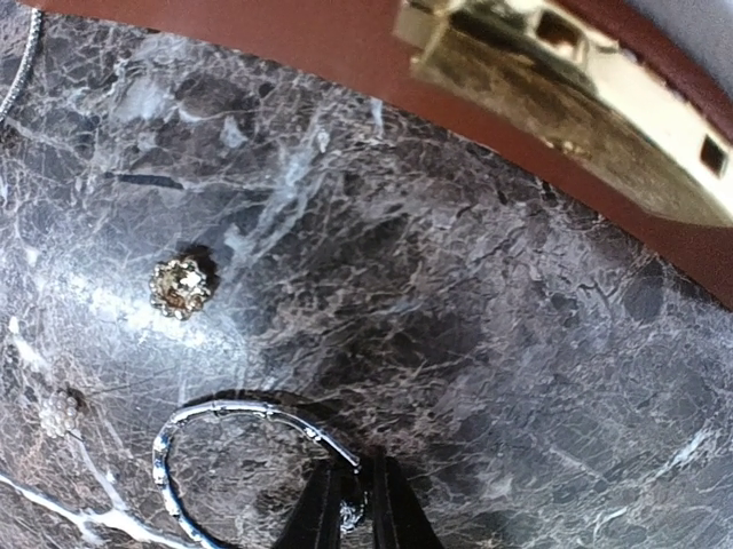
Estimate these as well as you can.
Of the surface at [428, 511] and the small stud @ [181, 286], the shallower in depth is the small stud @ [181, 286].
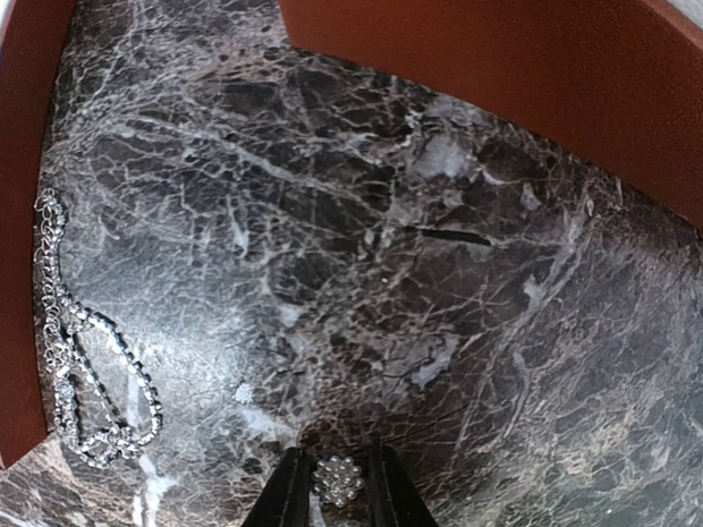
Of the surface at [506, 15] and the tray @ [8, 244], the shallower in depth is the surface at [506, 15].
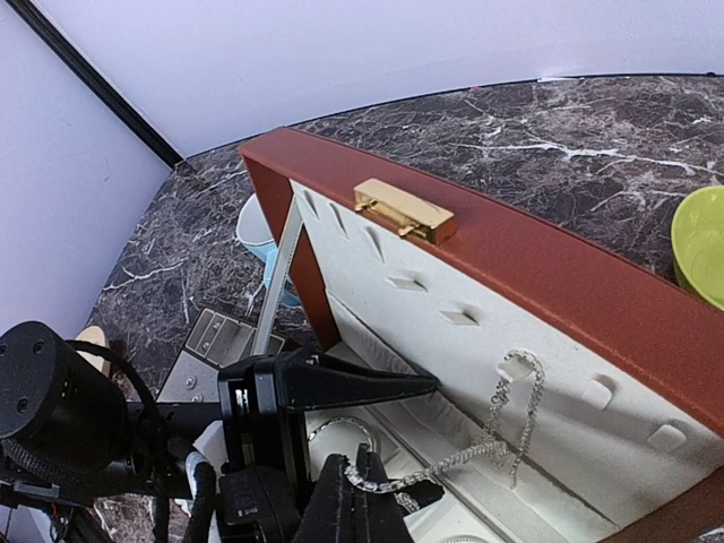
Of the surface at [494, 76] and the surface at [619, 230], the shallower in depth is the surface at [619, 230].
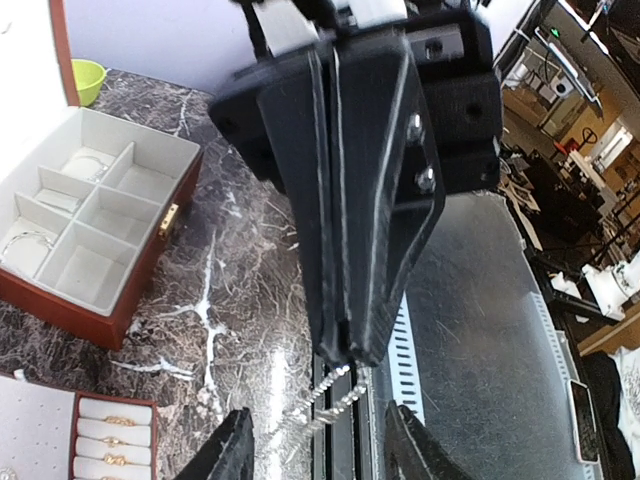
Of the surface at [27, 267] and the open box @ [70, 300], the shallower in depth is the open box @ [70, 300].
